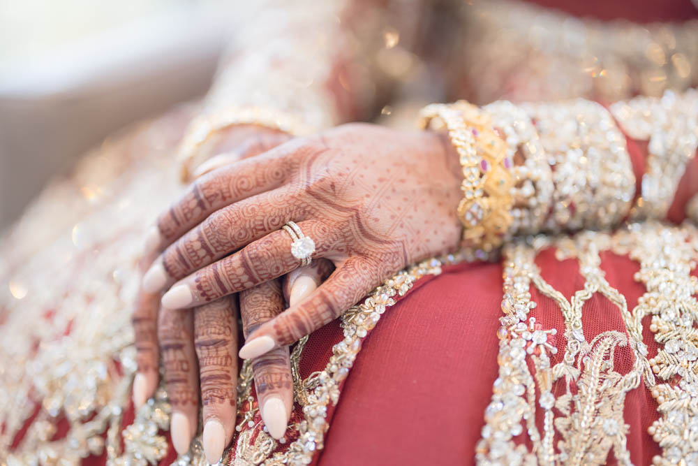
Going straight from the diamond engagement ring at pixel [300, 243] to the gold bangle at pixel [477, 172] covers 102 mm.
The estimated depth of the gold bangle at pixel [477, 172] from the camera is 350 mm.
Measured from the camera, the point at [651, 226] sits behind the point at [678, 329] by 65 mm.
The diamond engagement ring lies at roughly 309 mm from the camera.
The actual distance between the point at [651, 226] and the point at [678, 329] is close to 82 mm.
